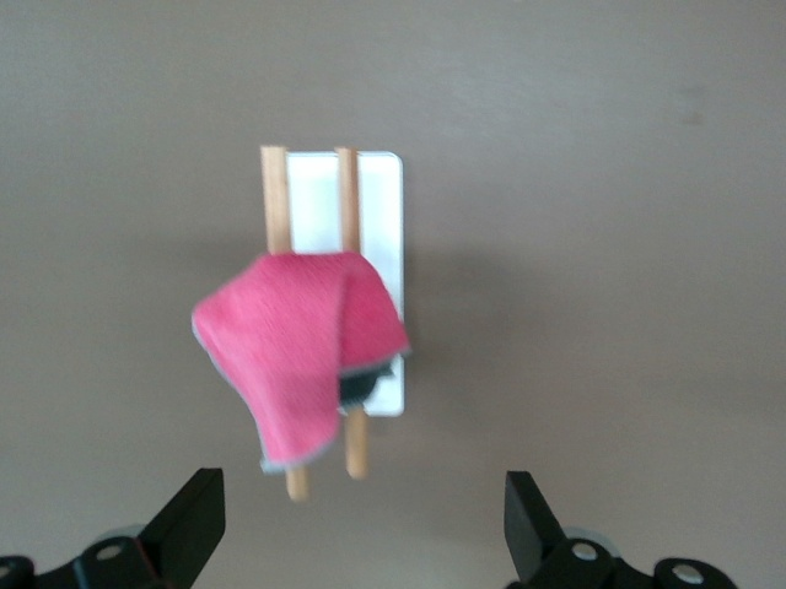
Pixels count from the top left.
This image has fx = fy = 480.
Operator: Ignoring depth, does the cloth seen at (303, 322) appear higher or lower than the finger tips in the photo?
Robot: Higher.
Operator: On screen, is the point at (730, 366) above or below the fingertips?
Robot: Above.
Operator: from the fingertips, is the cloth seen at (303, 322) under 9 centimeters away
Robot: No.
